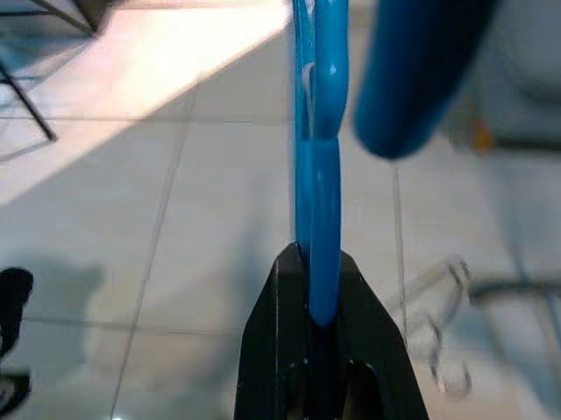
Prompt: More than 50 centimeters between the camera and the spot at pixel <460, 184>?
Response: yep

